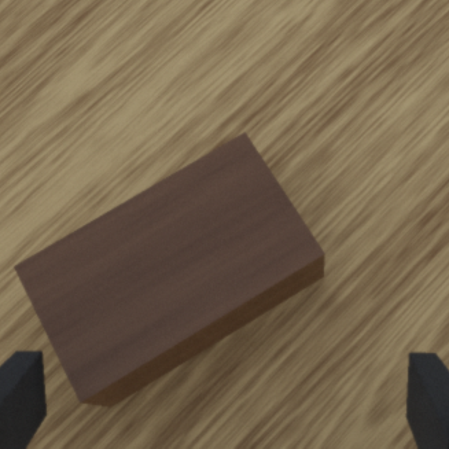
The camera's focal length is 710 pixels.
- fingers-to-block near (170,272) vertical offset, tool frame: 2.4 centimeters up
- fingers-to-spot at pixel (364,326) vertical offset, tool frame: 0.6 centimeters up
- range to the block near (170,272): 15.8 centimeters
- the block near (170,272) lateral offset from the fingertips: 1.2 centimeters left
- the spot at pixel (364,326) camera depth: 17.5 centimeters
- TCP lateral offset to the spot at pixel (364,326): 3.3 centimeters right
